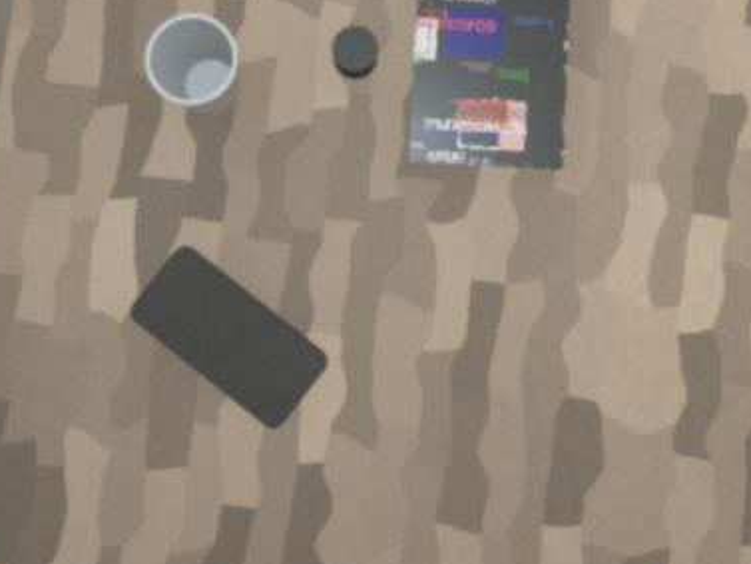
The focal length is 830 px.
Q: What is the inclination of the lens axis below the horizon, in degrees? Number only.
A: 89
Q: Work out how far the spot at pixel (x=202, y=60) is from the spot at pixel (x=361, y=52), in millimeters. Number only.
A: 133
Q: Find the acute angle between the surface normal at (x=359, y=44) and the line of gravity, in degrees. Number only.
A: 0
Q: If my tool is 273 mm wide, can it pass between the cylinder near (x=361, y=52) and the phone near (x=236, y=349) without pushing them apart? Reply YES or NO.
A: NO.
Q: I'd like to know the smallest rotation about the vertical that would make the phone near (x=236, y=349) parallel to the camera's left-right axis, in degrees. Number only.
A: 38
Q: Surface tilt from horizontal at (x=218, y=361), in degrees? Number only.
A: 0
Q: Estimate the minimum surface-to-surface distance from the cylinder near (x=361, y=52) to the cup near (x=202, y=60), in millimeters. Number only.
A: 75
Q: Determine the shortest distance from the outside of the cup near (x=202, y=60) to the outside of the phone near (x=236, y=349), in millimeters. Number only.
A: 109
